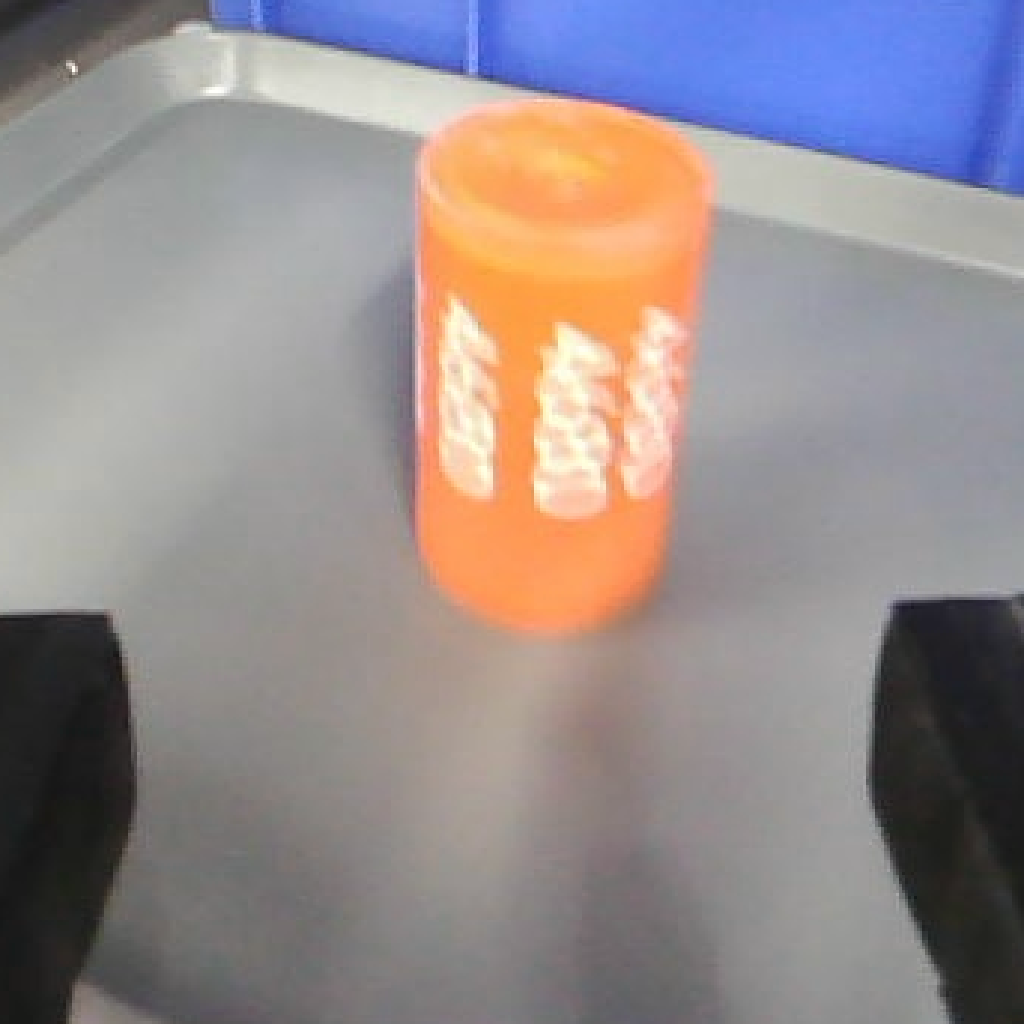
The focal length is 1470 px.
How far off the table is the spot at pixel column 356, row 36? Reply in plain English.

Its height is 1.7 centimetres.

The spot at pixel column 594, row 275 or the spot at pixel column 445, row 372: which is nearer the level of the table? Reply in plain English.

The spot at pixel column 445, row 372 is lower.

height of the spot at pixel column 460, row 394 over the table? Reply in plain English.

Its height is 5.0 centimetres.

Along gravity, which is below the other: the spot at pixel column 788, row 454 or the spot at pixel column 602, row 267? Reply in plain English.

The spot at pixel column 788, row 454 is lower.

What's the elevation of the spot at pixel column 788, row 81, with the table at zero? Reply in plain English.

Its height is 2.7 centimetres.

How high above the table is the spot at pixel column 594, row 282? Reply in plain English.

Its height is 7.5 centimetres.

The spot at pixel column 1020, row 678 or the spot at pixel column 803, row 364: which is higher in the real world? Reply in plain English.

The spot at pixel column 1020, row 678 is higher.

